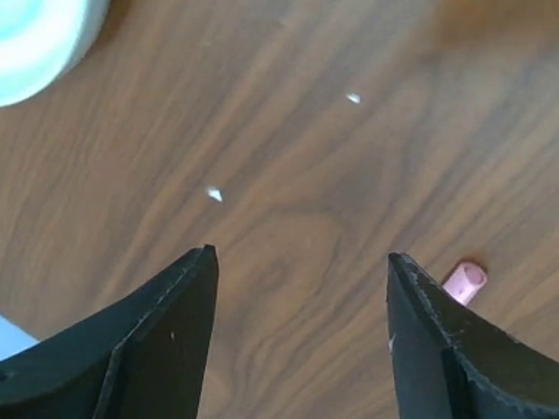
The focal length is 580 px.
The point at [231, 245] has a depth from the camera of 286 millimetres.
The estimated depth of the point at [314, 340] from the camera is 308 millimetres.
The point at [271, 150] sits 241 millimetres from the camera.
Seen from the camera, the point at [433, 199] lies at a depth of 225 millimetres.
